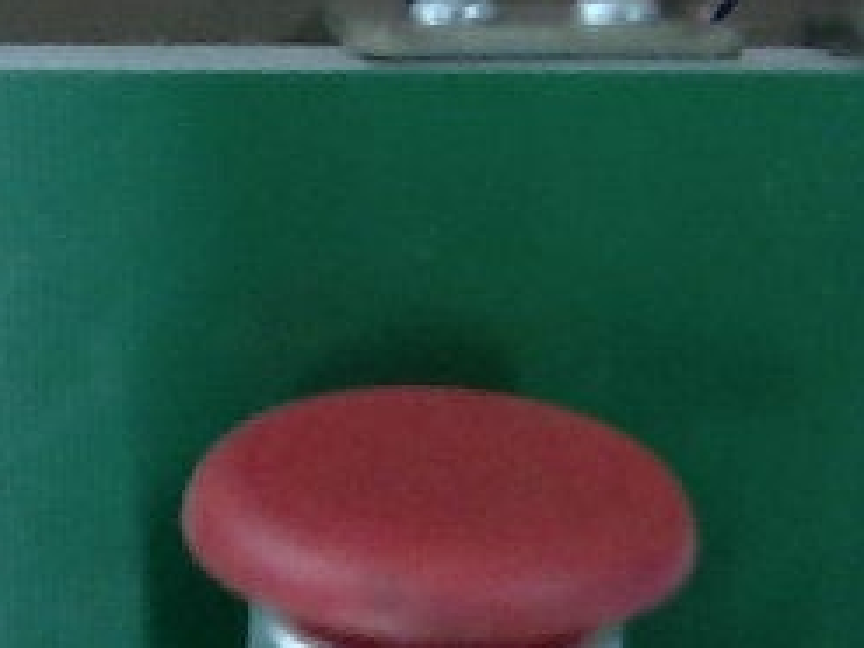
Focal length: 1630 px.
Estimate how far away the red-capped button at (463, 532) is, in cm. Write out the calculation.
Real size ≈ 4.1 cm
Opposite edges: (187, 532), (694, 532)
Size in pixels = 694 − 187 = 507 px
Distance from the camera = focal length × real size ÷ size in pixels = 1630 × 4.1 ÷ 507 = 13.2 cm
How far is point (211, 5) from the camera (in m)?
0.210
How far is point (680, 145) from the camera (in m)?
0.142
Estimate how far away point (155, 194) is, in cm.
14.4
